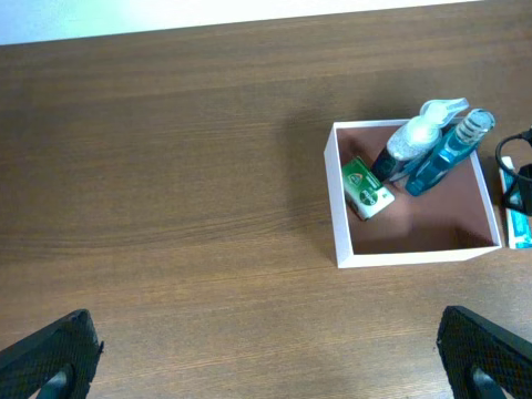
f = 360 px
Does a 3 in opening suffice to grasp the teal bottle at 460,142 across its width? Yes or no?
yes
